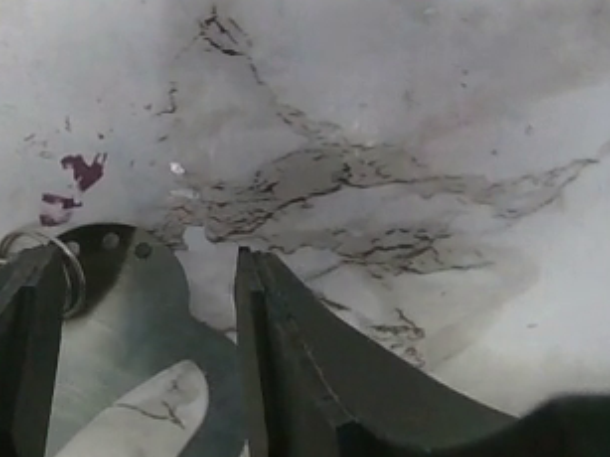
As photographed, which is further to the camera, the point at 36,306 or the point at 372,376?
the point at 36,306

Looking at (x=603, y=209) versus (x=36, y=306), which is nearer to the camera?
(x=36, y=306)

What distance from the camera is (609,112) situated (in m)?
0.230

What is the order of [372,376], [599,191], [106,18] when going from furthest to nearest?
[599,191], [106,18], [372,376]

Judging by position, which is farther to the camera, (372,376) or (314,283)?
(314,283)

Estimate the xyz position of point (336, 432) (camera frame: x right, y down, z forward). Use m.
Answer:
(0.002, 0.017, 0.069)

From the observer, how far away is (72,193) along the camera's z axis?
0.180 meters

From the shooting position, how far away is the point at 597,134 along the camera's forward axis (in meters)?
0.231

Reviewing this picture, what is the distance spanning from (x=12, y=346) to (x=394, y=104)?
12.7cm

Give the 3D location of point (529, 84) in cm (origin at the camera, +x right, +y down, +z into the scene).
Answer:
(5.9, -3.9, 21.7)

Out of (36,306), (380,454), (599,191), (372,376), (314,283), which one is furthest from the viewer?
(599,191)

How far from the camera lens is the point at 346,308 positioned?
21.8 cm

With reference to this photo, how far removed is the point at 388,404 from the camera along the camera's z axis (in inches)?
3.15

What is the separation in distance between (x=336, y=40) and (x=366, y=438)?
0.143 meters

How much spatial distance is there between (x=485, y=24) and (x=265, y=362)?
0.127 metres

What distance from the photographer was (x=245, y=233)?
20.0 centimetres

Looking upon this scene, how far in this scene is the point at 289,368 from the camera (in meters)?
0.094

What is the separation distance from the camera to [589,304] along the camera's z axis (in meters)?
0.249

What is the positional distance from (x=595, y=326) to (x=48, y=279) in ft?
0.589

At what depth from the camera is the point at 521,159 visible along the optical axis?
0.735 feet

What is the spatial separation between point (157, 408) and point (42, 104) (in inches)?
3.39

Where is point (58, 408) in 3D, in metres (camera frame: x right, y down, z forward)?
(-0.063, 0.046, 0.195)

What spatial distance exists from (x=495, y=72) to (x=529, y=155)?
0.088 ft
